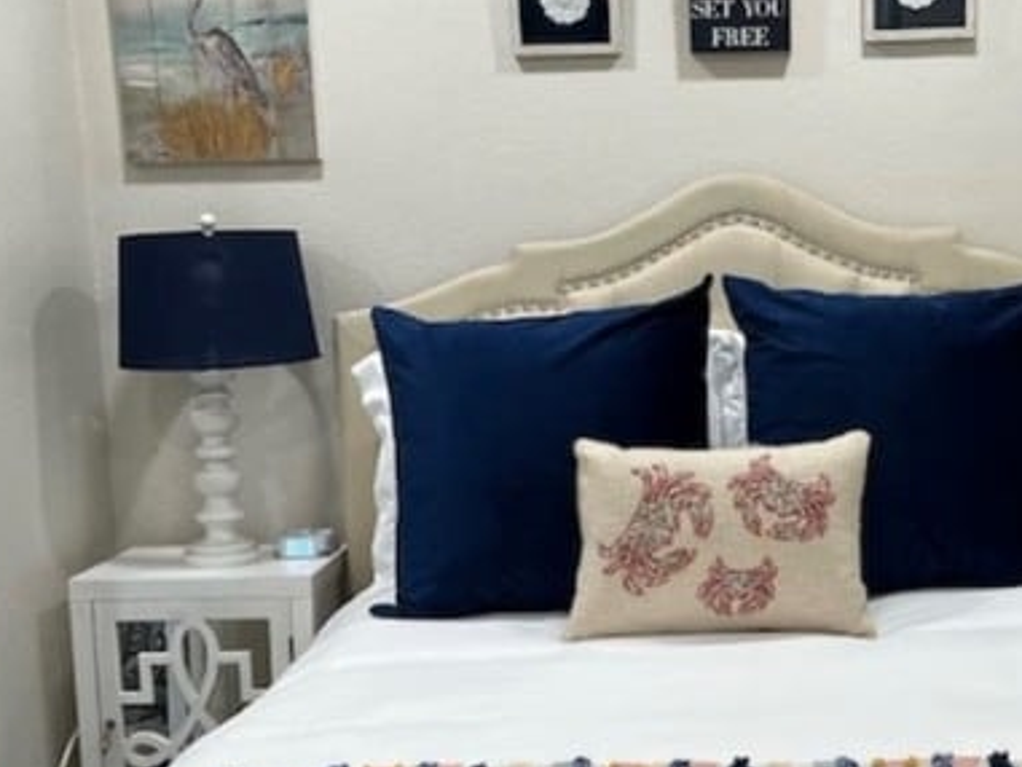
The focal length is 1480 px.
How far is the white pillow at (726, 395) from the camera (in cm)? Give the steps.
Edges: (725, 327), (728, 448)
Real size ≈ 22.4 cm
Size in the image = √((728 − 725)² + (448 − 327)²) = 121 px
Distance = focal length × real size ÷ size in the image = 1480 × 22.4 ÷ 121 = 274.0 cm
